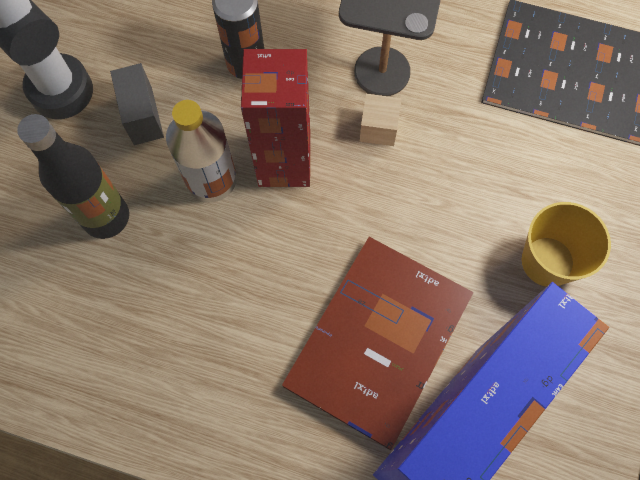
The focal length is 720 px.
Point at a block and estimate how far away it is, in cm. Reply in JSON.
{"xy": [380, 119], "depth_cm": 88.1}
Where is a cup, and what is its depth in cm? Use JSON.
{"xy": [565, 244], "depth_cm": 86.7}
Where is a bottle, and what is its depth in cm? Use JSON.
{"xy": [201, 152], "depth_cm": 77.7}
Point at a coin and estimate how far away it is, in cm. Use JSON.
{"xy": [416, 23], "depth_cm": 77.4}
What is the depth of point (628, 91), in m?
0.930
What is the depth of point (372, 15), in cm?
78.0
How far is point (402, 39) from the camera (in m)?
0.970
